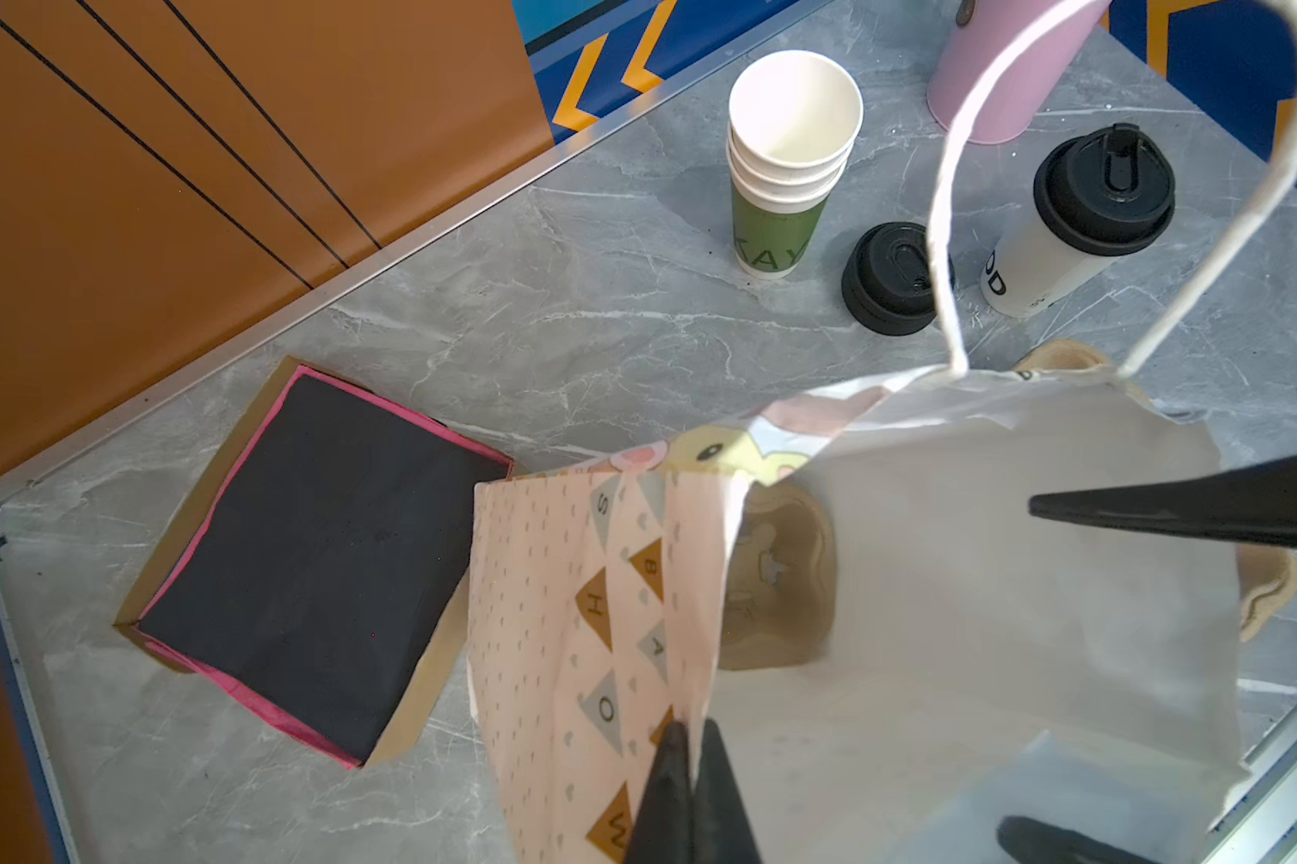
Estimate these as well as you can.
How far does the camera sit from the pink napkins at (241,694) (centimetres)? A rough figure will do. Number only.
34
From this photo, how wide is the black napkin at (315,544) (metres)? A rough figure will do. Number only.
0.19
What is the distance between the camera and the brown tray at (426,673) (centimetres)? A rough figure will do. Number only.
35
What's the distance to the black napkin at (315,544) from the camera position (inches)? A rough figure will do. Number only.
15
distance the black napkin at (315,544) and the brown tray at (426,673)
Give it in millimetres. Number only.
122
